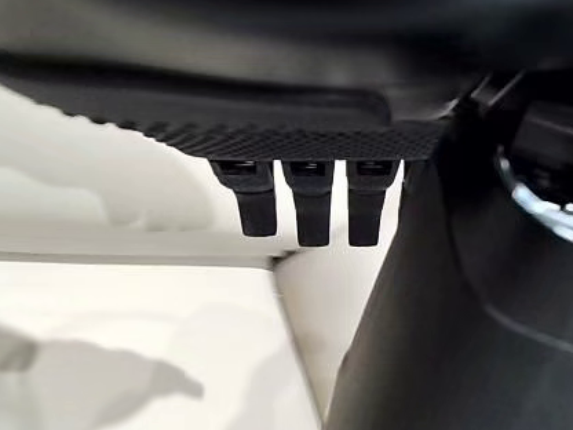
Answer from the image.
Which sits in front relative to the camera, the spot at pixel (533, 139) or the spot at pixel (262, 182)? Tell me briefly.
The nearer one is the spot at pixel (533, 139).
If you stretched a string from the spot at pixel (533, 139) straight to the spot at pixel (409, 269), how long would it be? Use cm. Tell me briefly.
That's roughly 2.9 cm.
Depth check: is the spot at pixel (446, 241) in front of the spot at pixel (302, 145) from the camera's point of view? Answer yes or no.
Yes.
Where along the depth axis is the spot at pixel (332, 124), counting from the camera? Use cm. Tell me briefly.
Looks like 6.9 cm.
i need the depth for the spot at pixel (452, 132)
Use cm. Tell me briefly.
I'd estimate 6.6 cm.
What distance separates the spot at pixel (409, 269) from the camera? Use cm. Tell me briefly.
6.9 cm or so.
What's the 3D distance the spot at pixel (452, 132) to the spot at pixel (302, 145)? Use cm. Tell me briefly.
Just about 3.1 cm.
